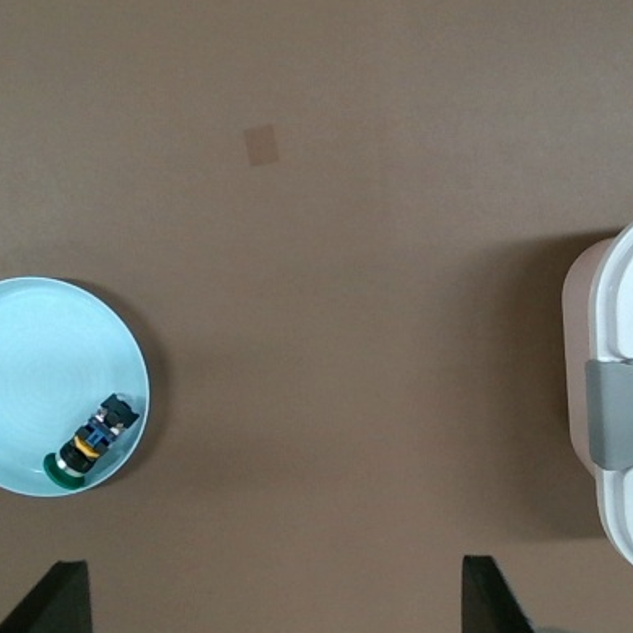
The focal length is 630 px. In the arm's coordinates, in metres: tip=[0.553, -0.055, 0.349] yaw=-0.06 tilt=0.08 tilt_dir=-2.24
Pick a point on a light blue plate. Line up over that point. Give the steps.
Light blue plate: pixel (31, 353)
Spot straight below the gripper: (327, 340)
Error right in the picture ≈ -0.251 m
Error up in the picture ≈ -0.008 m
Picture right, in the arm's axes = (cos(yaw), sin(yaw)) = (cos(-0.06), sin(-0.06)) = (0.998, -0.060)
Picture up, in the arm's axes = (-sin(yaw), cos(yaw)) = (0.060, 0.998)
Move = error right · picture right + error up · picture up = -0.251 · (0.998, -0.060) + (-0.008) · (0.060, 0.998) = (-0.251, 0.007) m
New position = tip + move = (0.553, -0.055) + (-0.251, 0.007) = (0.302, -0.048) m
Distance to move = √((-0.251)² + 0.007²) = 0.251 m
Lined up to begin with (within 0.02 m)? 0.251 ≥ 0.02, so no
